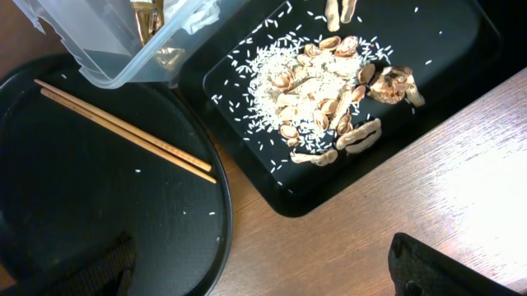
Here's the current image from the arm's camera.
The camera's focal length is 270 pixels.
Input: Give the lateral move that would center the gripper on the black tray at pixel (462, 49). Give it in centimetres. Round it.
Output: right: 19 centimeters
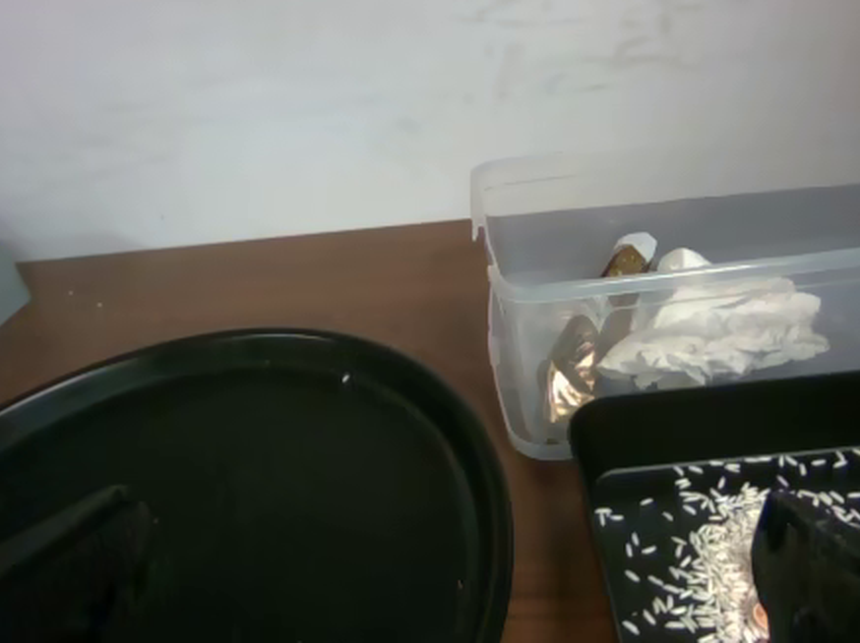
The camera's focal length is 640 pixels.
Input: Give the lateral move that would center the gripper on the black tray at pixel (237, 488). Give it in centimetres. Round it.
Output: left: 11 centimeters
